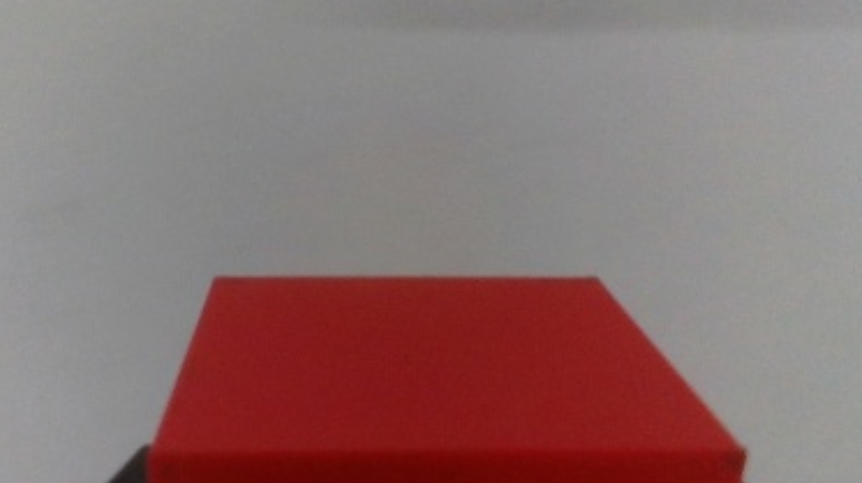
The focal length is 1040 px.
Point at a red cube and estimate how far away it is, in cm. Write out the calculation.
Position in the image: (447, 465)
Endpoints: (149, 471), (740, 471)
Size in the image = 740 - 149 = 591 px
Physical size ~ 5.1 cm
Depth = focal length * physical size / size in the image = 1040 * 5.1 / 591 = 9.0 cm
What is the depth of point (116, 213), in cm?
21.2
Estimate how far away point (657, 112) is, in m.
0.210
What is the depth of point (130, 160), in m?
0.209
